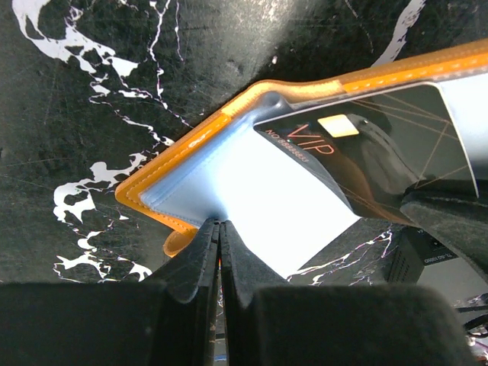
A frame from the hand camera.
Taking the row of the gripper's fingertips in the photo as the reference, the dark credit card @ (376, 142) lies above it.
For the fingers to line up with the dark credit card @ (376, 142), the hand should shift 50 mm to the right.
